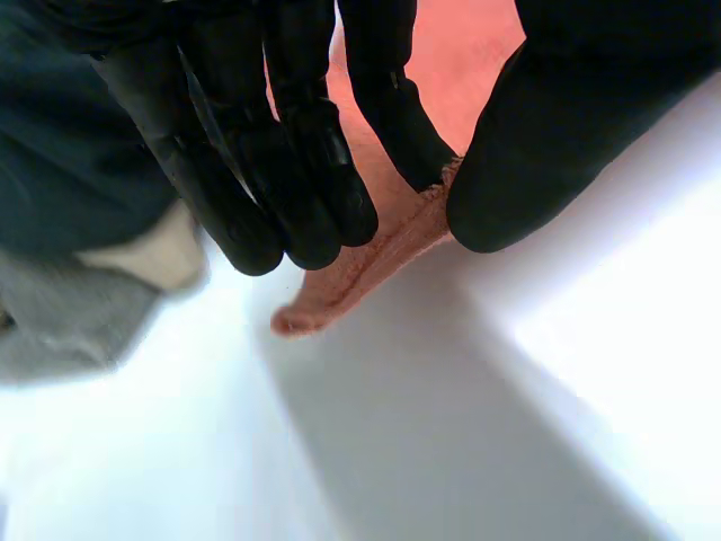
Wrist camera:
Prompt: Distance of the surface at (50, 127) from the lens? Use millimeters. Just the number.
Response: 214

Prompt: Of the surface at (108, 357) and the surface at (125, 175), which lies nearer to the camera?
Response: surface at (125, 175)

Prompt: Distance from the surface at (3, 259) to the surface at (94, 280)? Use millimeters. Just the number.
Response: 50

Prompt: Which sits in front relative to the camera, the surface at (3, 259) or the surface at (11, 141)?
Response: surface at (11, 141)

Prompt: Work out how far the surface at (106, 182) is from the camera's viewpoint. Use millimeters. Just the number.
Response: 239

